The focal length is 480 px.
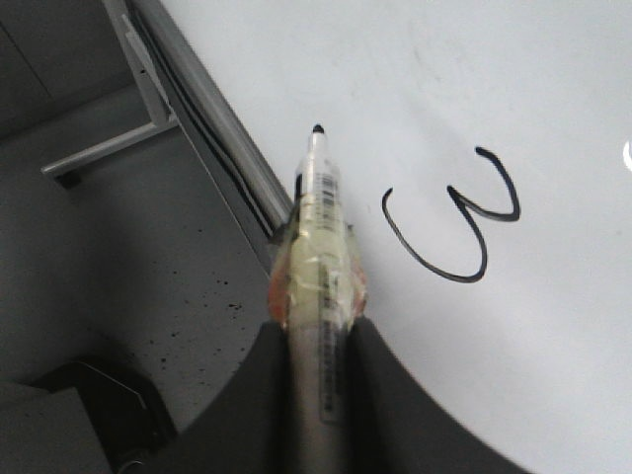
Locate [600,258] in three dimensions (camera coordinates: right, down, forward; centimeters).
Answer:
(11.4, 1.3, 19.8)

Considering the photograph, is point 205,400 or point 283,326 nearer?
point 283,326

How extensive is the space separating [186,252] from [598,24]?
1060mm

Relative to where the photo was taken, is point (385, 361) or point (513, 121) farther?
point (513, 121)

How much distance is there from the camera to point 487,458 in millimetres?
63

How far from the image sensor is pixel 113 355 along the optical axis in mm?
1056

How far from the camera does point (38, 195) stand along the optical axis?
1.172 metres

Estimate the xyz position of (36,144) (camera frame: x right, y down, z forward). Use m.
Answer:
(-0.709, -0.205, 1.217)

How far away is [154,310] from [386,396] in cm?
109.8

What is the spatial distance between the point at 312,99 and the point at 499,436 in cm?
20.1

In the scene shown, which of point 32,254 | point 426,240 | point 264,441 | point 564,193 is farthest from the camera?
point 32,254

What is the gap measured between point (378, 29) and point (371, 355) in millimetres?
193

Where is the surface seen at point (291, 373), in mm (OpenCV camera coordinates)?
(-6, 30, 99)

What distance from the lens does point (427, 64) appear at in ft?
0.751

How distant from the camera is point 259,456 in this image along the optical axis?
6.5 cm

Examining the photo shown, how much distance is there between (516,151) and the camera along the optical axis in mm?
211

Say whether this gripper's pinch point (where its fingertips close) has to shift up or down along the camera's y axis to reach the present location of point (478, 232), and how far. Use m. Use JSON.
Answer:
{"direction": "up", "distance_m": 0.029}

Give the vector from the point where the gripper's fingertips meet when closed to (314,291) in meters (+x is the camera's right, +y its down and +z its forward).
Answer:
(-0.002, -0.016, -0.003)

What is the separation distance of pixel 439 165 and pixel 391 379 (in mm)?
165

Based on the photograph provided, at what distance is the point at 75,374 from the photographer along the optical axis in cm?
90.6

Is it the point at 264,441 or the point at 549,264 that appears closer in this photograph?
the point at 264,441

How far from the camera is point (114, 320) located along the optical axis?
108.3 cm

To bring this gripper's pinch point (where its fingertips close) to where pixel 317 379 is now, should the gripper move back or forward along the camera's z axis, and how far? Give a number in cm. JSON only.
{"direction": "back", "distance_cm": 2.1}

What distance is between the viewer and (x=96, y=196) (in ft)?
3.881

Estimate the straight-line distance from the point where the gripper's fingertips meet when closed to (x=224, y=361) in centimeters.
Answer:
100.5

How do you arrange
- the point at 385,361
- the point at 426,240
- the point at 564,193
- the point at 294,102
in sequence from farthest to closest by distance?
the point at 294,102
the point at 426,240
the point at 564,193
the point at 385,361
